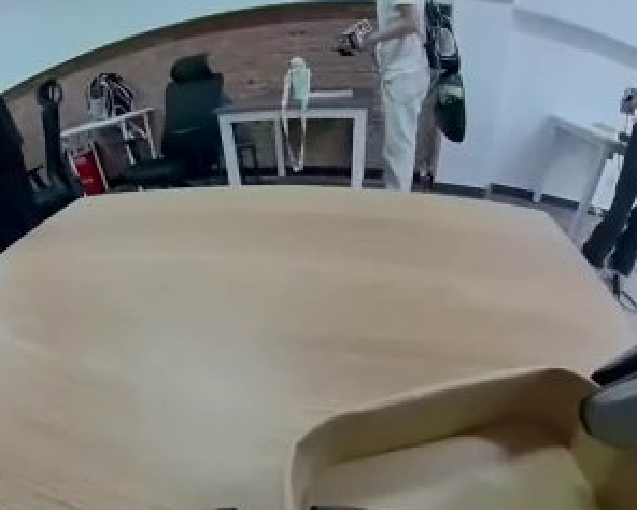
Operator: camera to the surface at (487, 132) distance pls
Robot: 249.7 cm.
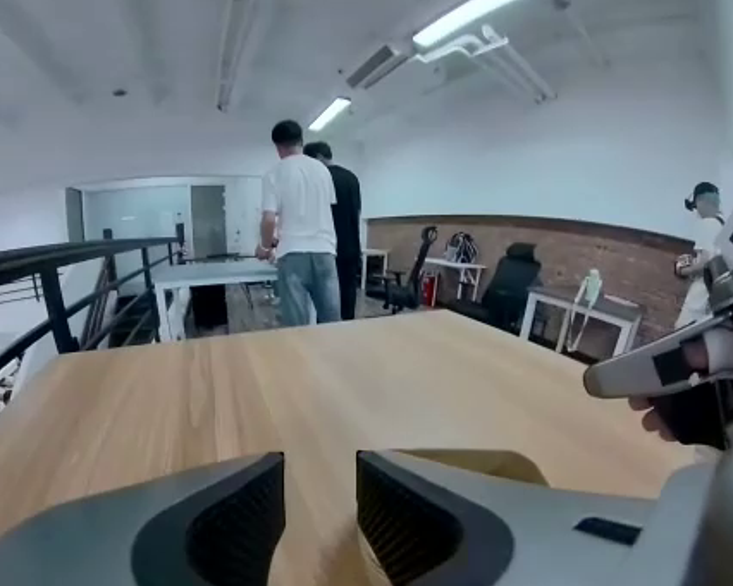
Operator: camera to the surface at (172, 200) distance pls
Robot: 428.8 cm.
